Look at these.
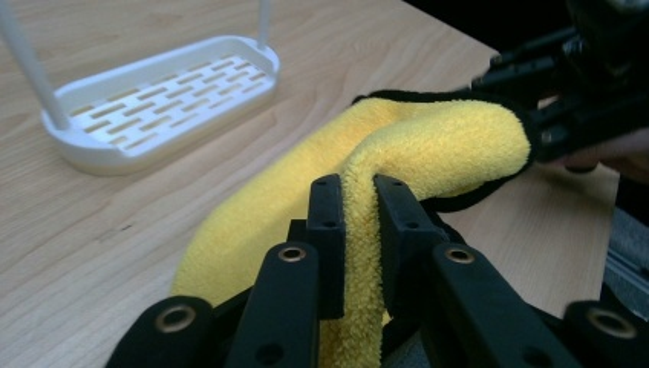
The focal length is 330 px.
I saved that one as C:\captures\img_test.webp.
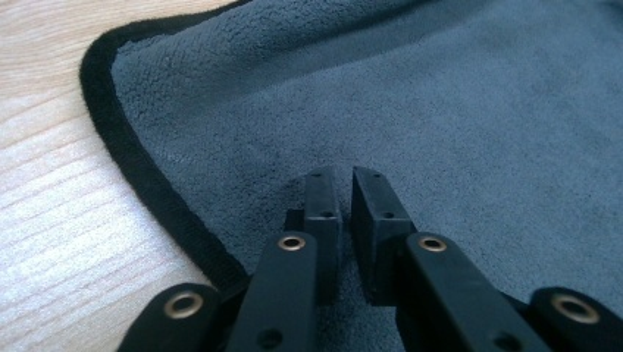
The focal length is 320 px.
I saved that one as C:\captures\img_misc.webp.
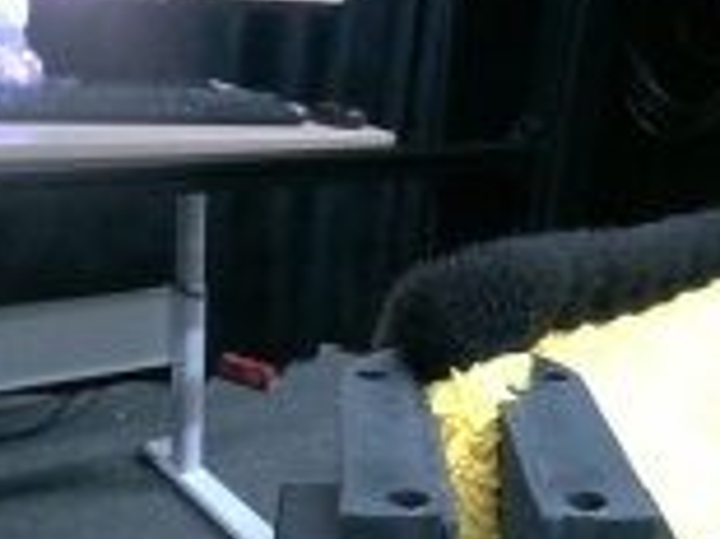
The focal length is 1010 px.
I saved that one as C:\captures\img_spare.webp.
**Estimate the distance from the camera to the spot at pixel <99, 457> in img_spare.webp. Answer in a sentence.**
The spot at pixel <99, 457> in img_spare.webp appears at a camera distance of 197.2 cm.

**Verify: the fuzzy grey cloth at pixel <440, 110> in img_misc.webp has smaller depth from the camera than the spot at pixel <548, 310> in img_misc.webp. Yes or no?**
no

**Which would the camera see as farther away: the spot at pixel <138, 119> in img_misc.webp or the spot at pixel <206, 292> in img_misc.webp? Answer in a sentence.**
Of the pair the spot at pixel <138, 119> in img_misc.webp and the spot at pixel <206, 292> in img_misc.webp, the one farther out is the spot at pixel <138, 119> in img_misc.webp.

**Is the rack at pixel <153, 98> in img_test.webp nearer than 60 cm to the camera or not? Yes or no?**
yes

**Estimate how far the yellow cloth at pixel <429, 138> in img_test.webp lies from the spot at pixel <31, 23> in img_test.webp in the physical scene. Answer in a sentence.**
As the crow flies, the spot at pixel <31, 23> in img_test.webp to the yellow cloth at pixel <429, 138> in img_test.webp is 34.3 cm.

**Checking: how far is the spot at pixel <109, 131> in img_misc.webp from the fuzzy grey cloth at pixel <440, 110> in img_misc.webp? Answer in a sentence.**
The vector from the spot at pixel <109, 131> in img_misc.webp to the fuzzy grey cloth at pixel <440, 110> in img_misc.webp has a length of 12.7 cm.

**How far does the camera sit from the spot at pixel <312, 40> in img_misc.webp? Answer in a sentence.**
The camera is separated from the spot at pixel <312, 40> in img_misc.webp by 13.3 cm.

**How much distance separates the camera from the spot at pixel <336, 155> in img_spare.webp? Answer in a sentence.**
From where the picture was taken, the spot at pixel <336, 155> in img_spare.webp is about 130.5 cm away.

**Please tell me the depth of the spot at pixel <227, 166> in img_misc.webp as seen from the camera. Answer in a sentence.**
From the lens, the spot at pixel <227, 166> in img_misc.webp is about 9.5 cm away.

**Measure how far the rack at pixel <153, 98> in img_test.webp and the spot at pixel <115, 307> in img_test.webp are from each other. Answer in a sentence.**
The rack at pixel <153, 98> in img_test.webp and the spot at pixel <115, 307> in img_test.webp are 14.2 cm apart.

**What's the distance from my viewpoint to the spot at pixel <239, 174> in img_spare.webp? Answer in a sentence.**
Seen from the camera, the spot at pixel <239, 174> in img_spare.webp lies at a depth of 122.8 cm.

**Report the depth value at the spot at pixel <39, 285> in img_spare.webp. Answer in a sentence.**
Along the camera's viewing axis, the spot at pixel <39, 285> in img_spare.webp is 201.8 cm out.

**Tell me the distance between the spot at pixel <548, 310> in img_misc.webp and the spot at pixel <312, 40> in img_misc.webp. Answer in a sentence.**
Taking depth into account, the spot at pixel <548, 310> in img_misc.webp and the spot at pixel <312, 40> in img_misc.webp are 11.9 cm apart.

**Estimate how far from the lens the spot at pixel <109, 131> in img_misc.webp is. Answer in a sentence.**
In camera coordinates, the spot at pixel <109, 131> in img_misc.webp has a depth of 9.3 cm.

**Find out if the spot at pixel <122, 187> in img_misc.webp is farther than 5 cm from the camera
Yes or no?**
yes

